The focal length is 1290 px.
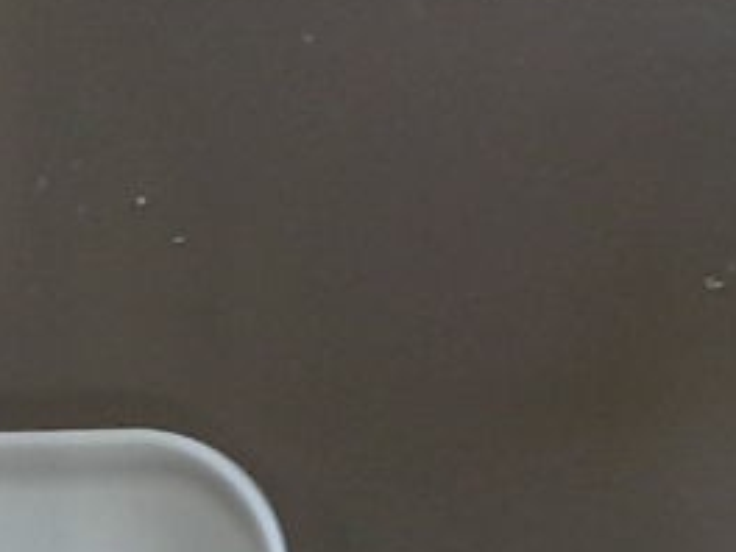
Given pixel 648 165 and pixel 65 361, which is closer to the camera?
pixel 648 165

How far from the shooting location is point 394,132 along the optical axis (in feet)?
0.977

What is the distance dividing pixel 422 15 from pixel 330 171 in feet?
0.137

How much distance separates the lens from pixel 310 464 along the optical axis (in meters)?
0.300

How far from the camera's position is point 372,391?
29.8cm

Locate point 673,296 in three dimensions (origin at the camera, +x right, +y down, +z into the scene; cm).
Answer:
(6.8, 0.5, 28.3)

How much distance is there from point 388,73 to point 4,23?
0.095 meters

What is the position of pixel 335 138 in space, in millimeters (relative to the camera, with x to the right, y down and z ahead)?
(-7, -32, 301)

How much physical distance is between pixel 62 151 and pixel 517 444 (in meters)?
0.128

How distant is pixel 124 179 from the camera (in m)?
0.312

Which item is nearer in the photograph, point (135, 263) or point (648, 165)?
point (648, 165)

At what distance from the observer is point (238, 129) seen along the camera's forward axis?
306mm

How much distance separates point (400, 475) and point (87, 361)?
7.9cm

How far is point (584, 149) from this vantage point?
0.288 metres

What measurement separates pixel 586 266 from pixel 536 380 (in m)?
0.028

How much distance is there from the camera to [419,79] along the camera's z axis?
11.68 inches

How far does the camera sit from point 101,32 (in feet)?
1.029

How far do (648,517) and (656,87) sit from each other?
96mm

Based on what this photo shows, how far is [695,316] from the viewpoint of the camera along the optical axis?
282mm

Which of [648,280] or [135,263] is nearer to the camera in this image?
[648,280]

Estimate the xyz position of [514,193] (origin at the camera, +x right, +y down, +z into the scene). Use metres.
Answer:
(0.033, -0.019, 0.291)
